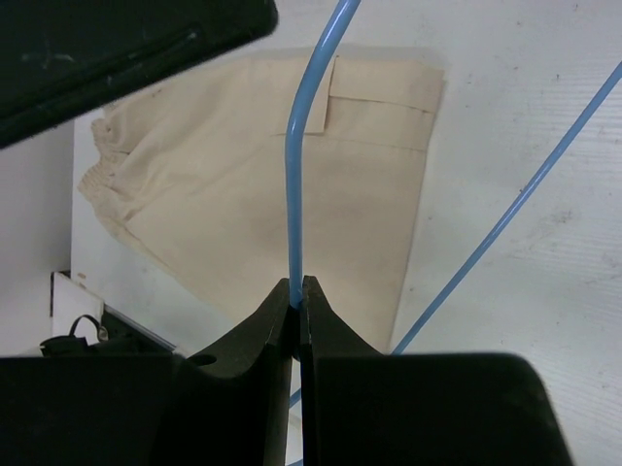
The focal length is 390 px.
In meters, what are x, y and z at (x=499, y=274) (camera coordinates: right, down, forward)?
(0.140, 0.029, 0.288)

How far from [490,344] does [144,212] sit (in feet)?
1.521

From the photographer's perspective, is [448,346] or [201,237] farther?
[201,237]

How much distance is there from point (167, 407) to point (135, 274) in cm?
61.2

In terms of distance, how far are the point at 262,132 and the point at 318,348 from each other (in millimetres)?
363

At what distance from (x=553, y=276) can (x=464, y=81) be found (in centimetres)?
15.9

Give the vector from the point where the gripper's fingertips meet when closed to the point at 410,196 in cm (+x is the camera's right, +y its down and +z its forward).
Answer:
(8.7, -5.2, 17.4)

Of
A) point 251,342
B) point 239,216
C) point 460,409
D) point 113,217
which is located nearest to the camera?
point 460,409

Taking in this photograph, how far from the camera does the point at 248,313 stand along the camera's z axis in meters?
0.447

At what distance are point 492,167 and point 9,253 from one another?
800mm

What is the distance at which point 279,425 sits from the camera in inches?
2.63

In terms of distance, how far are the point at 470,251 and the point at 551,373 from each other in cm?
10.2

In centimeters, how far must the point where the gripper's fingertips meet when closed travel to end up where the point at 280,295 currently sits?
2.9

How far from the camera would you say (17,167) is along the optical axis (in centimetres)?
67.3

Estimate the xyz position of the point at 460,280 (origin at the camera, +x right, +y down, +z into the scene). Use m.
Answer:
(0.117, 0.035, 0.305)

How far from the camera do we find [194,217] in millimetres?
490

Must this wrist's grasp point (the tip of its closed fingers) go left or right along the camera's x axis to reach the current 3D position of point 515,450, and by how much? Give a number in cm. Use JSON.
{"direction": "right", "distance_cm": 2.0}

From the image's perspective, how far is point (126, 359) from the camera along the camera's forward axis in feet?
0.111

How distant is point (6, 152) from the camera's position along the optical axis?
656mm

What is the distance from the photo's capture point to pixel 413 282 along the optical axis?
32.7 centimetres

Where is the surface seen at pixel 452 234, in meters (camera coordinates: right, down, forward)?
(0.112, -0.001, 0.307)

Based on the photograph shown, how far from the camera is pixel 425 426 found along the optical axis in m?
0.030

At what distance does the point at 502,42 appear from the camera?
0.276 meters

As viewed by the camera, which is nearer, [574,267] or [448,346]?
[574,267]

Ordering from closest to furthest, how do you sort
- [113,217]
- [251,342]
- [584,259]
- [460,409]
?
[460,409] → [251,342] → [584,259] → [113,217]

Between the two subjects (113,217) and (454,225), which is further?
(113,217)

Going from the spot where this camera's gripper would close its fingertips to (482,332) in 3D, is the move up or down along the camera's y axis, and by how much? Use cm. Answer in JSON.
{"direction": "down", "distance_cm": 5.6}
